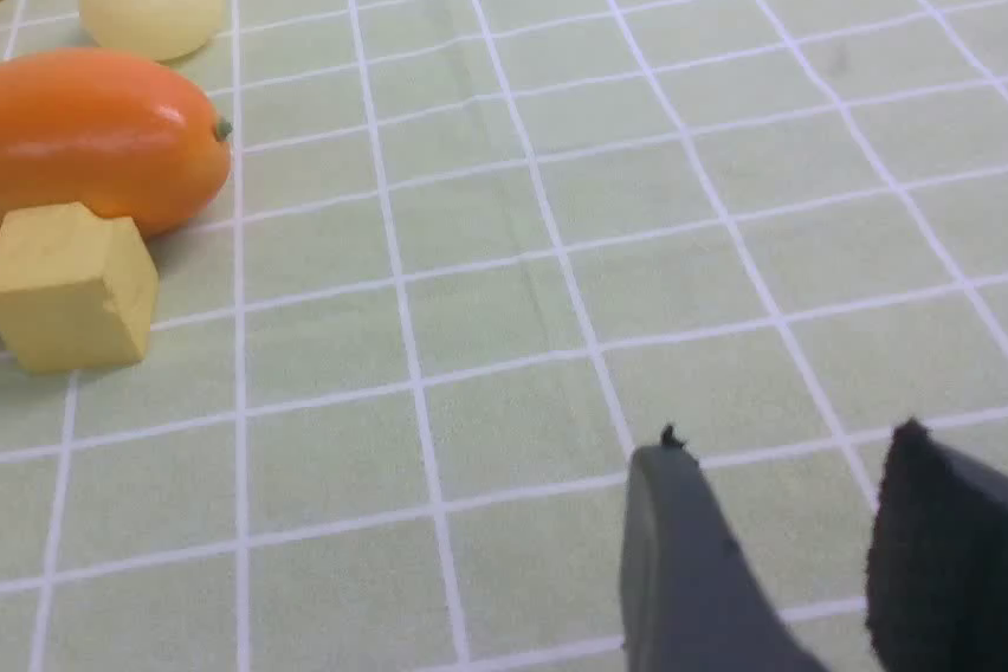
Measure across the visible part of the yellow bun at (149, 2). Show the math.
True size ≈ 5.9 cm
Endpoints: (78, 2), (226, 2)
Apparent size = 226 − 78 = 148 px
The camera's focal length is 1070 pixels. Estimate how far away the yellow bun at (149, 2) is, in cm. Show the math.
Distance = focal length × true size ÷ apparent size = 1070 × 5.9 ÷ 148 = 42.7 cm
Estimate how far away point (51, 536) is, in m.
0.281
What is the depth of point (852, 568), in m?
0.240
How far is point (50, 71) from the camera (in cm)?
33.6
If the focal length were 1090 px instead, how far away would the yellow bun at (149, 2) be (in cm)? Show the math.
Distance = focal length × true size ÷ apparent size = 1090 × 5.9 ÷ 148 = 43.5 cm
